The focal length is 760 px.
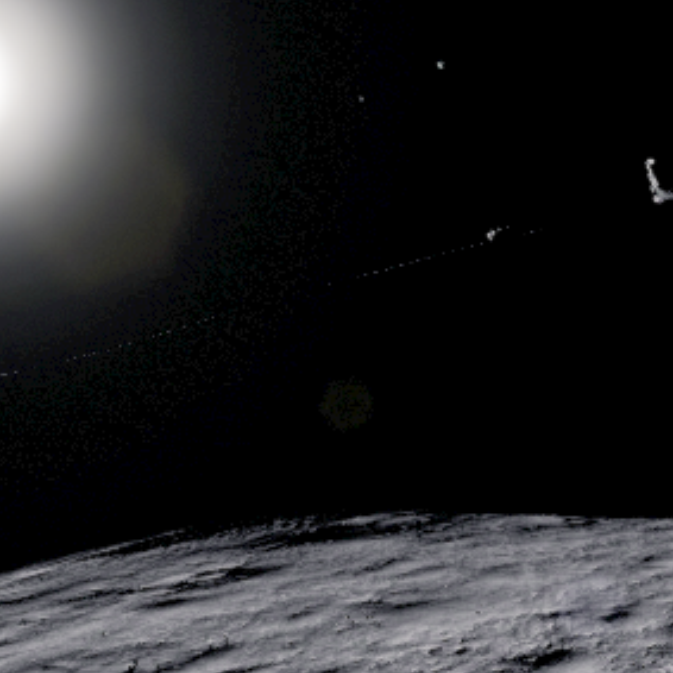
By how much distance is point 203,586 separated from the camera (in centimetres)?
1223

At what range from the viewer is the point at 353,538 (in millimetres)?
14356

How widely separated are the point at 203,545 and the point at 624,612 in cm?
1084

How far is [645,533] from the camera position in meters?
11.2

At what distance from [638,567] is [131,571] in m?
9.85

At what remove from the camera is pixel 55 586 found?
1496 centimetres

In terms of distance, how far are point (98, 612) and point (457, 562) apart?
562 cm

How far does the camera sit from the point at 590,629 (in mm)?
7013

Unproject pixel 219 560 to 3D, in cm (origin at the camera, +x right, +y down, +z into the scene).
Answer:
(-219, 439, 1444)

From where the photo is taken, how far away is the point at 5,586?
57.2 ft

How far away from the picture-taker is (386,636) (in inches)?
317

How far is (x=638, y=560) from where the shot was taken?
31.7 feet

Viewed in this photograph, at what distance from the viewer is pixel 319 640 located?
8.37 meters

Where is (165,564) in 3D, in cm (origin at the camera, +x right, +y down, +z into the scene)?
(-332, 463, 1501)

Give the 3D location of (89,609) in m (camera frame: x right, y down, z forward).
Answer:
(-3.88, 4.45, 12.14)
